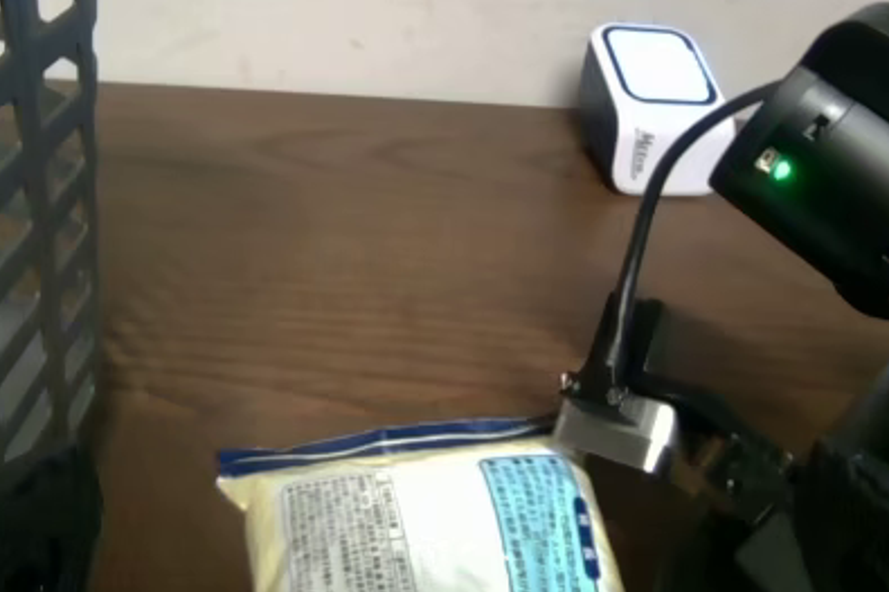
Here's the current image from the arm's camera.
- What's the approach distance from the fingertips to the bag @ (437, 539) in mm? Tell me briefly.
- 92 mm or so.
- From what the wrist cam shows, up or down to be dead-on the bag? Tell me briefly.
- The gripper should go down.
